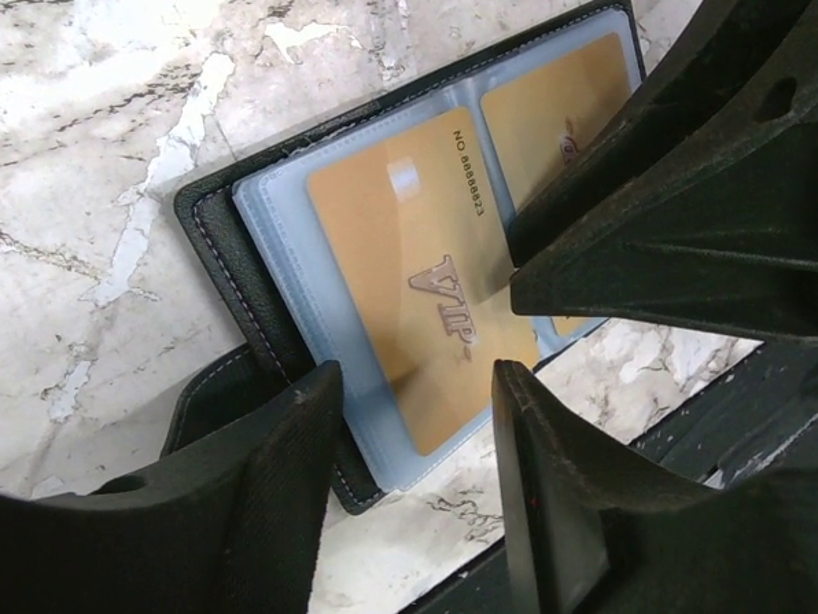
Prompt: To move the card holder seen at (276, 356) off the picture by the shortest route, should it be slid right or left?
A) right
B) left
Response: B

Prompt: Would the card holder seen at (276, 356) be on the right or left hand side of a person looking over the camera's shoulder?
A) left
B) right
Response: A

